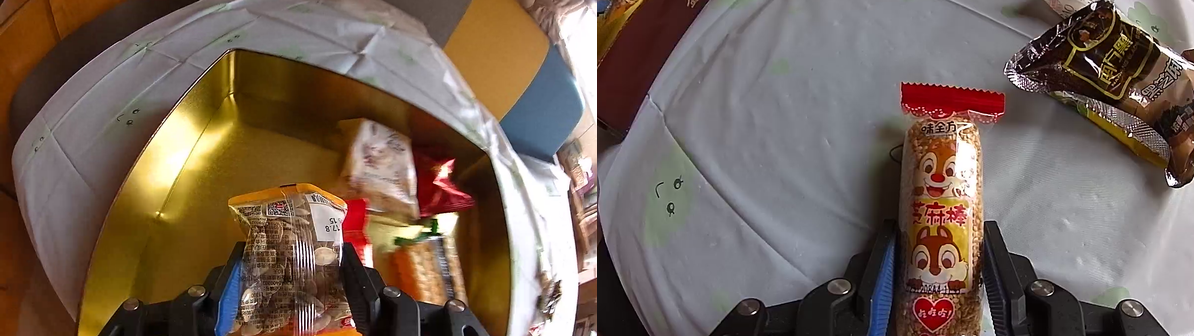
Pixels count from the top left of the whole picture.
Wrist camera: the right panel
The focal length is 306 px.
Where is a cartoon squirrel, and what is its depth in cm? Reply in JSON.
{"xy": [937, 260], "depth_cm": 9.6}
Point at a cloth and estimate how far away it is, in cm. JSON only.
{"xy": [815, 77], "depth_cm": 15.0}
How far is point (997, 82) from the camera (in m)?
0.15
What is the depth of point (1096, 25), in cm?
12.1
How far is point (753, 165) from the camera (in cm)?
13.1
